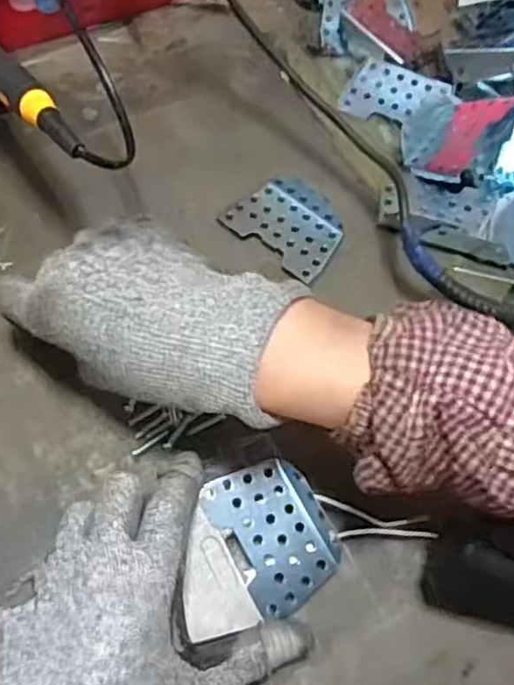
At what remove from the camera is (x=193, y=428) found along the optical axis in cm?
36.6

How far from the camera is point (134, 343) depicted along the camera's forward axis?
0.289m

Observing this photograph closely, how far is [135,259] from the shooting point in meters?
0.308

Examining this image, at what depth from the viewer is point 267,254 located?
42.0cm

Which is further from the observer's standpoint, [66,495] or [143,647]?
[66,495]

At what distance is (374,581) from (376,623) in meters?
0.020

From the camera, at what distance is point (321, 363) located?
277 mm

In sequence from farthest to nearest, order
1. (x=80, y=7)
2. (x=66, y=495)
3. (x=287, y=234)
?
1. (x=80, y=7)
2. (x=287, y=234)
3. (x=66, y=495)

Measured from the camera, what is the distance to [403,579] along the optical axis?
1.133ft

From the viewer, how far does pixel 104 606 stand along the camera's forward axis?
0.878ft

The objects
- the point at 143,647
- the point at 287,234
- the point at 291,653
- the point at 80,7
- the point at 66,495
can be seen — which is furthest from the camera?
the point at 80,7

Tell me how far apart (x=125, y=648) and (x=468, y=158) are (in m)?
0.336

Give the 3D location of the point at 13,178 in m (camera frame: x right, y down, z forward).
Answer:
(-0.154, -0.102, 0.432)

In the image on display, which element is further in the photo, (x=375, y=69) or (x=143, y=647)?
(x=375, y=69)

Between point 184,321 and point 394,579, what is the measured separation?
172 millimetres

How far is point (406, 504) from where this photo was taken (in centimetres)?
36.4

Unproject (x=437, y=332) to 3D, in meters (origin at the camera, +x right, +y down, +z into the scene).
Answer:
(0.067, -0.003, 0.265)

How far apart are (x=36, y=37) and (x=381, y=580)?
0.407 metres

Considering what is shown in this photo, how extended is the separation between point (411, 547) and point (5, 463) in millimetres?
211

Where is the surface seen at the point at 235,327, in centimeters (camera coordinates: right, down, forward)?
(-0.9, -0.5, 27.4)

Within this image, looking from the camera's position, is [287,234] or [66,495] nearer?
[66,495]

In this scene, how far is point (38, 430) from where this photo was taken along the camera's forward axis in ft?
1.172

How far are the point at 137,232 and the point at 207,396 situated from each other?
0.303 ft
